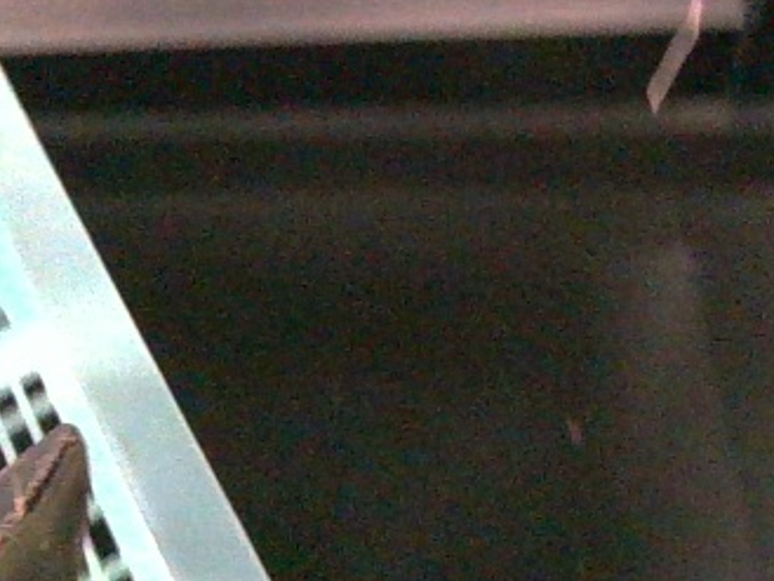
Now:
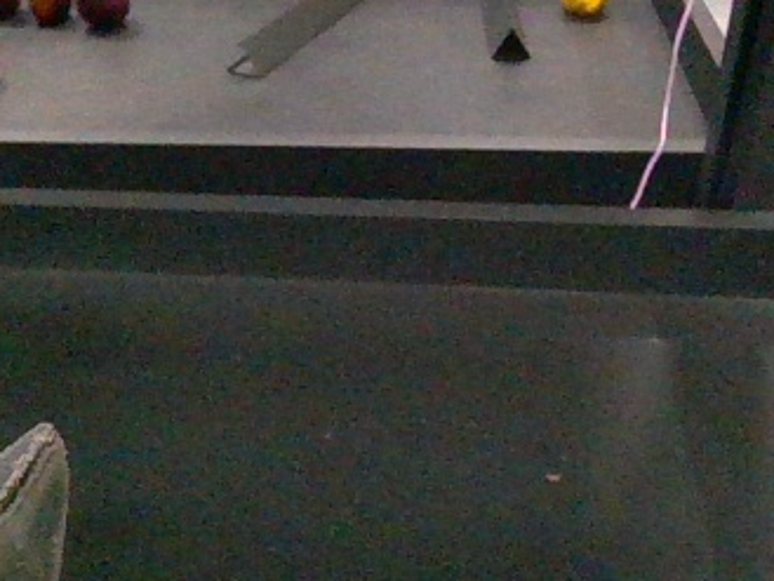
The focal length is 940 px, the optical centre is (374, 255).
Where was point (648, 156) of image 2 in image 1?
[676, 36]
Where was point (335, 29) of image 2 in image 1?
out of view
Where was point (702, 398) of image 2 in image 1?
[734, 326]
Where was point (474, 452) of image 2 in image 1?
[492, 408]
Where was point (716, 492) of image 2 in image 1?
[749, 444]
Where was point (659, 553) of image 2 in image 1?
[690, 522]
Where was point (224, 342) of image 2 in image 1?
[220, 283]
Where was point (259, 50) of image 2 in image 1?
out of view
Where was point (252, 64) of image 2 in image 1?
out of view
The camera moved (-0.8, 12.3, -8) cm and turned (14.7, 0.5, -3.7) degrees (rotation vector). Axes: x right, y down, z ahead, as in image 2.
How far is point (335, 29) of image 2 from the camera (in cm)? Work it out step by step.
In image 1: out of view, so can't triangulate
Depth ≈ 133.5 cm
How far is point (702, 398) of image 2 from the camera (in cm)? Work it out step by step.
In image 1: (734, 326)
Lens distortion: small
With the camera's turn undone = (734, 326) rotated by (-14.7, -0.5, 3.7) degrees = (731, 603)
Parallax in y = 603 − 398 = 205 px
Pixels from centre = 603 − 255 = 348 px
Depth = (focal length × move down − pixels from centre × move ahead) / parallax = (940 × 12.3 − 348 × (-8)) / 205 = (11562 − (-2784)) / 205 = 14346 / 205 = 70.0 cm
